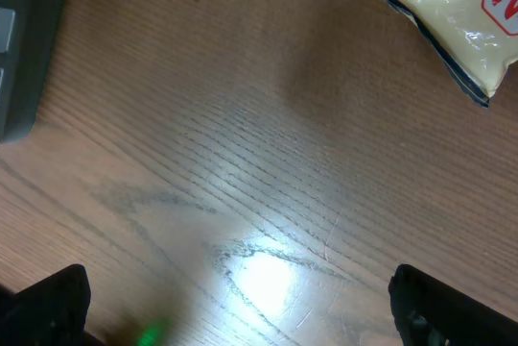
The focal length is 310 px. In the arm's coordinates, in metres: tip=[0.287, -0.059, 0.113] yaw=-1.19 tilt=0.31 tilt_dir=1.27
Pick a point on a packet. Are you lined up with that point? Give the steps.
Packet: pixel (482, 33)
Going straight down, the gripper lands at: (279, 176)
Gap right in the image ≈ 0.088 m
Gap up in the image ≈ 0.082 m
Image right, in the arm's axes = (cos(yaw), sin(yaw)) = (cos(-1.19), sin(-1.19)) = (0.372, -0.928)
Image up, in the arm's axes = (-sin(yaw), cos(yaw)) = (0.928, 0.372)
Move = gap right × image right + gap up × image up = 0.088 × (0.372, -0.928) + 0.082 × (0.928, 0.372) = (0.109, -0.051) m
Goal = tip + move = (0.287, -0.059) + (0.109, -0.051) = (0.396, -0.110) m
Distance to move = √(0.109² + (-0.051)²) = 0.120 m
Lined up (within 0.02 m)? 0.120 ≥ 0.02, so no
